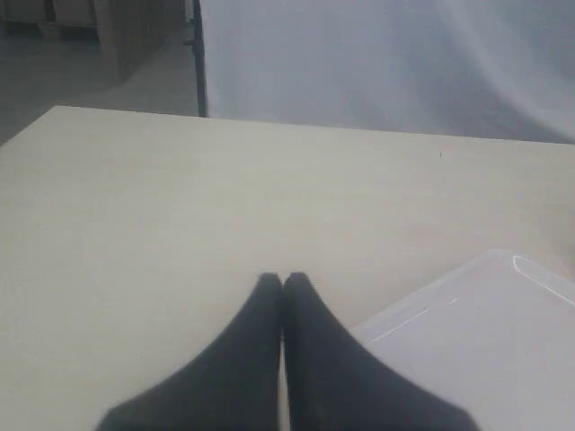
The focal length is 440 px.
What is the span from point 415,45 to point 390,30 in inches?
2.29

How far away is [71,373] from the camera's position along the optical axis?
29.9 cm

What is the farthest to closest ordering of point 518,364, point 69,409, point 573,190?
1. point 573,190
2. point 518,364
3. point 69,409

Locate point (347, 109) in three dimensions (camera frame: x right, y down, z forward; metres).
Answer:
(0.129, -0.182, 0.930)

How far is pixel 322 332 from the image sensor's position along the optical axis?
3.36 inches

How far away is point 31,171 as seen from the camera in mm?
504

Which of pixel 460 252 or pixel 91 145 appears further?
pixel 91 145

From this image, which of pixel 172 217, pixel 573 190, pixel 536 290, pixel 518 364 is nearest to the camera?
pixel 518 364

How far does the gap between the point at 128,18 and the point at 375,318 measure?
9.239 feet

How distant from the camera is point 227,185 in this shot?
50.4 centimetres

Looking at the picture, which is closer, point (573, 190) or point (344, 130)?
point (573, 190)

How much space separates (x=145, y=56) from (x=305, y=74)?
2365 millimetres

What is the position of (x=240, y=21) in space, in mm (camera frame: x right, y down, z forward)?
(-87, -331, 848)

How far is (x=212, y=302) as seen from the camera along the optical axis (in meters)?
0.356

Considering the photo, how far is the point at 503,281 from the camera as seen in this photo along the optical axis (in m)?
0.393

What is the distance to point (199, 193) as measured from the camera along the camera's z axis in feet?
1.600

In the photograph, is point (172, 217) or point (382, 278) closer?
point (382, 278)

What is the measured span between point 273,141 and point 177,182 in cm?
15.9

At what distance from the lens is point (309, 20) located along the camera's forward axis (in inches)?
33.09

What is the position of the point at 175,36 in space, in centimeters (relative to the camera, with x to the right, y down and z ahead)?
(-85.6, -123.8, 345.8)

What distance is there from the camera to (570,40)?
828 millimetres

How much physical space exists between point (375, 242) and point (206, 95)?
0.602 metres

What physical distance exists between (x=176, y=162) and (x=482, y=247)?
0.355 meters
